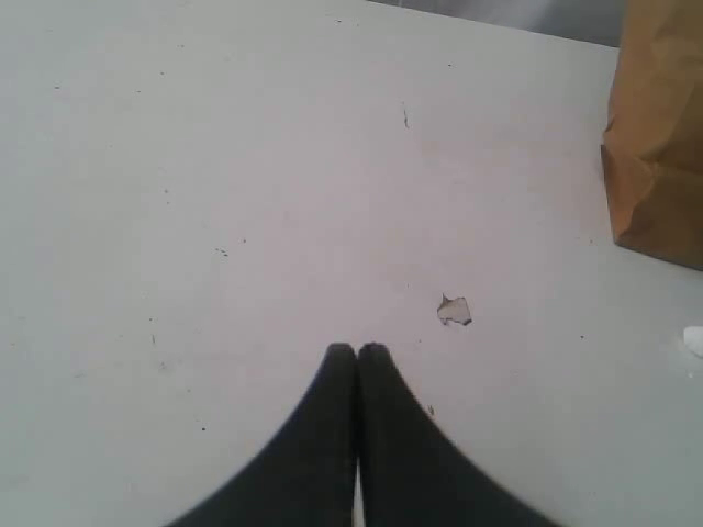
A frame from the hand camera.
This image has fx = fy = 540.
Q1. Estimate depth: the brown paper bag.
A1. 36.2 centimetres

